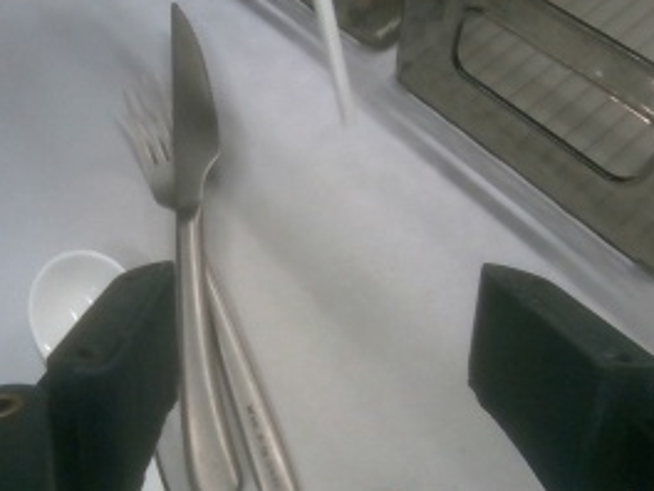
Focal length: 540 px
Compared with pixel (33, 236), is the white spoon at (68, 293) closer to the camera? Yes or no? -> yes
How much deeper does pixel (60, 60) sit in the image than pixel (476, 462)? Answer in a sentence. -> The depth of pixel (60, 60) exceeds that of pixel (476, 462) by 0.091 meters.
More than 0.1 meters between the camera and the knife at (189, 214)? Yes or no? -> yes
